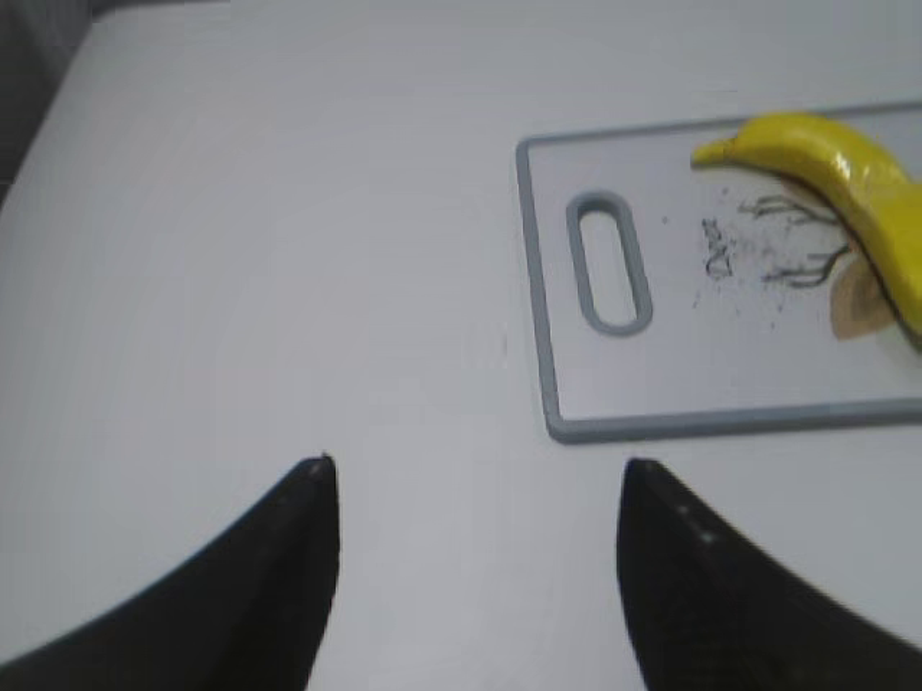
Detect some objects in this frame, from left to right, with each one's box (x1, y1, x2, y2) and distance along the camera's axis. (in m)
1. white cutting board: [517, 105, 922, 442], 0.385 m
2. yellow banana: [692, 114, 922, 334], 0.405 m

